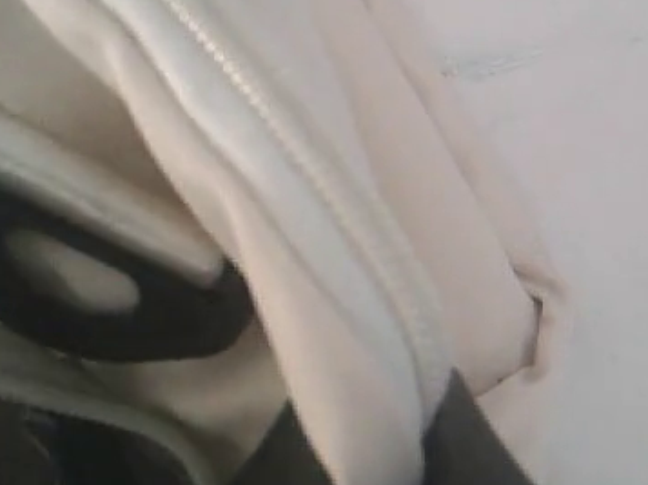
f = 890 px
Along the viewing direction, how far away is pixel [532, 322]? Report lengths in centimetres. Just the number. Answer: 23.6
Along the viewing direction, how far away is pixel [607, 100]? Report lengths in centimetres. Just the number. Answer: 24.2
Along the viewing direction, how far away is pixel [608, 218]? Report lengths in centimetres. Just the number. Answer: 23.8
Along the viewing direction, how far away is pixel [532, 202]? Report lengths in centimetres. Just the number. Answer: 24.7
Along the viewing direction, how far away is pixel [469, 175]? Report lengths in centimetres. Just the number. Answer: 24.8
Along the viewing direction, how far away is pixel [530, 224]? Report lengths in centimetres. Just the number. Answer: 24.5
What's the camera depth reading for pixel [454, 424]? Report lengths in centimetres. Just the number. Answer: 9.9
